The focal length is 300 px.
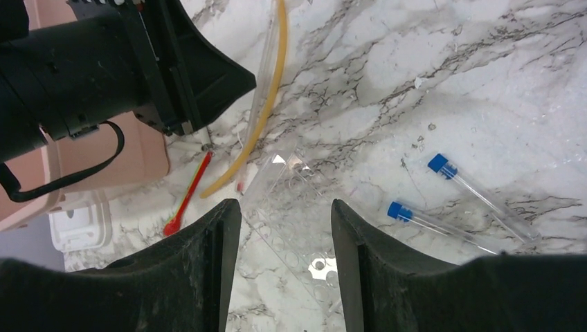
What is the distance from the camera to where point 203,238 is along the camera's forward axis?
94 millimetres

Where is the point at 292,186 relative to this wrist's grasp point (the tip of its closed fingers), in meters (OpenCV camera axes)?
(0.003, 0.000, 0.154)

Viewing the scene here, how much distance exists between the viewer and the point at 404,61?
241mm

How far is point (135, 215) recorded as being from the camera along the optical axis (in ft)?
1.519

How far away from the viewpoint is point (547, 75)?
7.60 inches

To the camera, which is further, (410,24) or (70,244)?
(70,244)

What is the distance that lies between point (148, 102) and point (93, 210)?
1.372 ft

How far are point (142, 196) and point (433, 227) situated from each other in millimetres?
401

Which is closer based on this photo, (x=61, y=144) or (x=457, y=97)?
(x=457, y=97)

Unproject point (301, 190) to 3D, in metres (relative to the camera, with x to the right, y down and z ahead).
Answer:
(0.006, 0.022, 0.298)

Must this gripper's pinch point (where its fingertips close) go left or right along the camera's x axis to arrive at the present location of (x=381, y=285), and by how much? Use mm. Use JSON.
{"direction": "right", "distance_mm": 23}

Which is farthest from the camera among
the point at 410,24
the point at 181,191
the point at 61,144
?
the point at 181,191

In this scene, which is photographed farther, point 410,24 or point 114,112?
point 410,24

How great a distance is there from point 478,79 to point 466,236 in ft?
0.377

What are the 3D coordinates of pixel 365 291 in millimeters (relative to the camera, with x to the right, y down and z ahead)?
(18, 31, 75)

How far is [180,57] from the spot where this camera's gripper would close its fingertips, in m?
0.115

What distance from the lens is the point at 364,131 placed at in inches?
10.29

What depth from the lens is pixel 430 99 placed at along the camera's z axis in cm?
23.2

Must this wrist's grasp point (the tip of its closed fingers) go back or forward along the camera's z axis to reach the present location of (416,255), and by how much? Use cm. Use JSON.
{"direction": "back", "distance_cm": 7.0}

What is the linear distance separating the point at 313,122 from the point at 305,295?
0.173 meters

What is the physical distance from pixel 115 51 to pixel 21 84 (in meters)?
0.047

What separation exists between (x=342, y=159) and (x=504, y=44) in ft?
0.475

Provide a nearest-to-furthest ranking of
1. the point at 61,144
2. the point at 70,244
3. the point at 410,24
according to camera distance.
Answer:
the point at 410,24, the point at 61,144, the point at 70,244

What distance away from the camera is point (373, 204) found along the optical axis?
25.9 centimetres

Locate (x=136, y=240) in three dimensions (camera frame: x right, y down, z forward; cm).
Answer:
(-24.6, 11.3, 46.4)

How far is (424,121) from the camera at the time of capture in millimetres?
235

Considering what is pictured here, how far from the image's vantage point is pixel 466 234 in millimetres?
222
